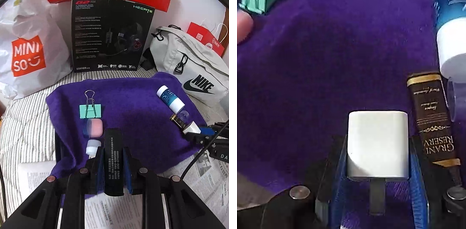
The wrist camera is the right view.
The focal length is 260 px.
the white charger block @ column 379, row 143 grip opening - 2.5 cm
Euclidean distance the blue-and-white bottle @ column 461, row 22 to the black-and-gold tube @ column 433, row 119 - 6.1 cm
distance camera to the blue-and-white bottle @ column 461, row 22 - 15.4 cm
